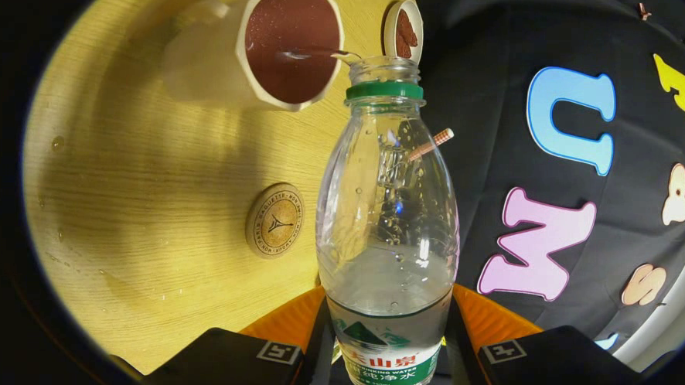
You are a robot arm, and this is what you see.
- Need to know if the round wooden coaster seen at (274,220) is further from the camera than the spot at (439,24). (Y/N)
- N
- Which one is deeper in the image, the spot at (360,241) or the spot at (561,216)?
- the spot at (561,216)
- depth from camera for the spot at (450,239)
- 9.4 centimetres
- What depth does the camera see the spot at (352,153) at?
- 9.5 centimetres
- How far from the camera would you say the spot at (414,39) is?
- 50.3 centimetres
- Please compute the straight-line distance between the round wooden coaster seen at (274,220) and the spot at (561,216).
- 64.2 centimetres
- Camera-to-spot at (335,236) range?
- 9.9 centimetres
